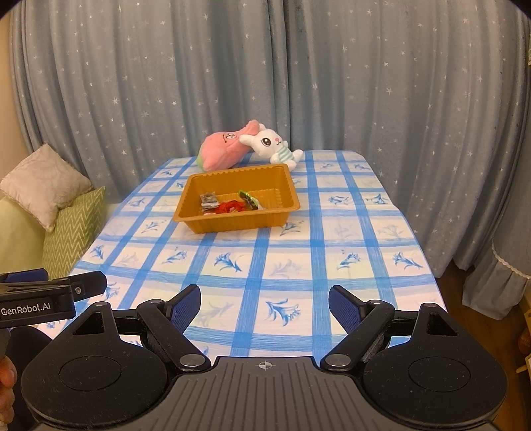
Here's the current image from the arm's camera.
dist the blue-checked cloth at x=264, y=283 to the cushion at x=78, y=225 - 94 cm
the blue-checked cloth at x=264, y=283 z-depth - 43 cm
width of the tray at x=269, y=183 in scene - 27 cm
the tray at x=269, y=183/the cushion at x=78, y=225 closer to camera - the tray
